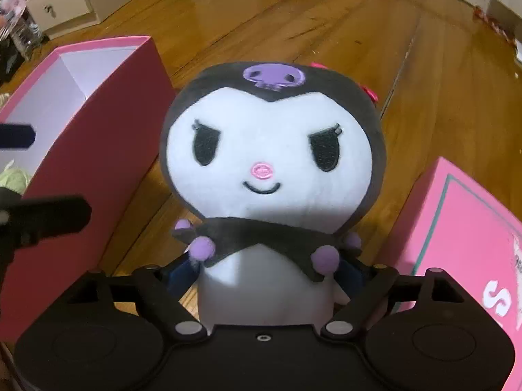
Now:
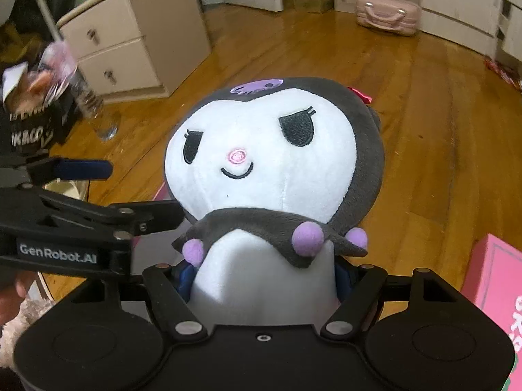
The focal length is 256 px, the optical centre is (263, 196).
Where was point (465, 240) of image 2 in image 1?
[400, 175]
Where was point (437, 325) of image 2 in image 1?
on the gripper
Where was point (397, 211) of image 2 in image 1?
hidden
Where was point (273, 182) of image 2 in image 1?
moved
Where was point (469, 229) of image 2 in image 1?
[410, 159]
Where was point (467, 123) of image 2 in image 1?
[434, 47]
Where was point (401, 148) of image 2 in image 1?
[323, 52]
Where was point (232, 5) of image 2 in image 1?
out of view
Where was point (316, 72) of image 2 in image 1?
out of view
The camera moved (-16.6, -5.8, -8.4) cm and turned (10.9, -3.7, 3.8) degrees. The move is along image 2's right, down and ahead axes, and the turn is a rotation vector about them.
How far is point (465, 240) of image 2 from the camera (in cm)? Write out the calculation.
In image 1: (400, 175)
Lens distortion: too large to triangulate
Estimated depth ≈ 30.2 cm
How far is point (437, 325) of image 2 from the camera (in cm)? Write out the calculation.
In image 1: it moves with the camera, so can't triangulate
Estimated depth ≈ 4.9 cm
